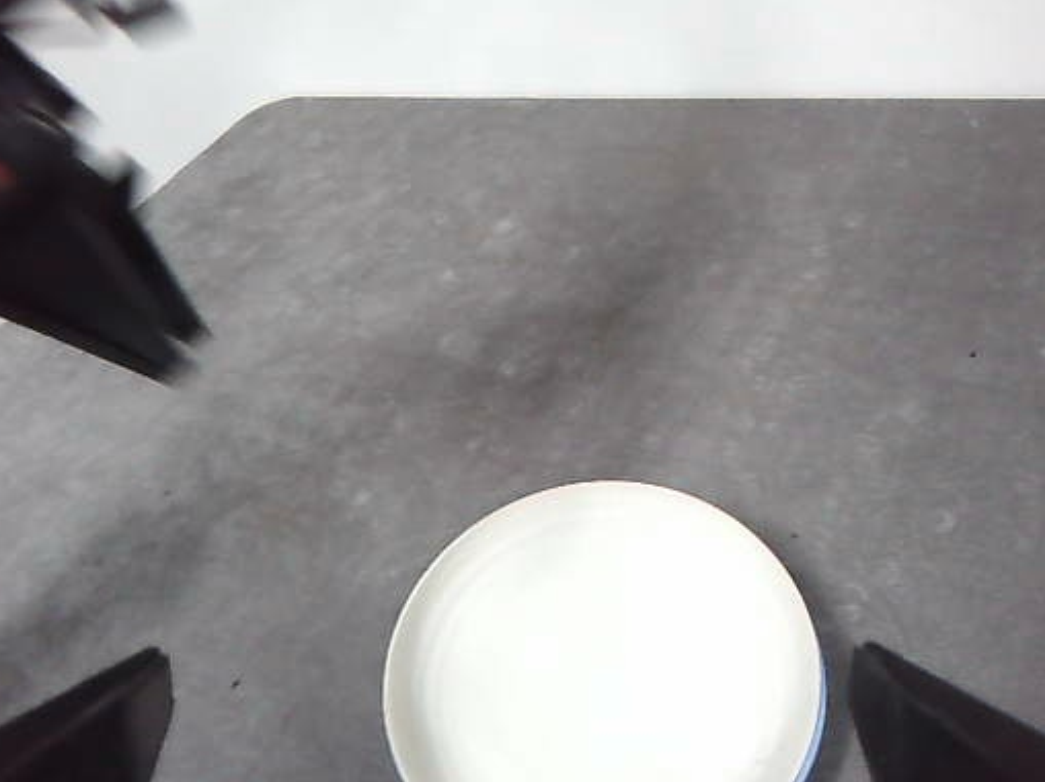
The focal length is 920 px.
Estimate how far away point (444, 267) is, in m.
0.741
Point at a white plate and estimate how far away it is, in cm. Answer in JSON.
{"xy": [600, 682], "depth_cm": 45.3}
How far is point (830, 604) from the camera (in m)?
0.458
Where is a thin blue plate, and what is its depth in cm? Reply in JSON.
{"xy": [801, 778], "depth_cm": 38.6}
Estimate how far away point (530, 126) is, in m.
0.867
